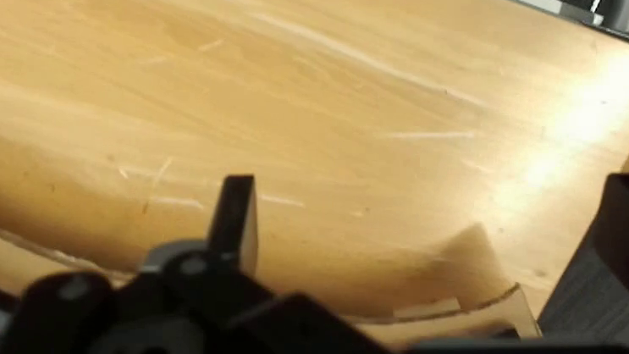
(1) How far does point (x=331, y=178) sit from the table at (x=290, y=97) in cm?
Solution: 6.9cm.
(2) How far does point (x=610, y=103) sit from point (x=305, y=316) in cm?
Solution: 41.9cm.
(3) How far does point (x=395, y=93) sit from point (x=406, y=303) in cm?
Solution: 17.9cm.
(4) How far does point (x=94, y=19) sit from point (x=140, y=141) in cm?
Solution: 8.9cm.
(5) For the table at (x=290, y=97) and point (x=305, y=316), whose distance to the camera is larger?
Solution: The table at (x=290, y=97).
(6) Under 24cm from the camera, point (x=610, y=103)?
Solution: No.
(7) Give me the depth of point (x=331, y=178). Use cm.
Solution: 46.0cm.
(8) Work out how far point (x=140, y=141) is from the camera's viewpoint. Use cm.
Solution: 44.4cm.
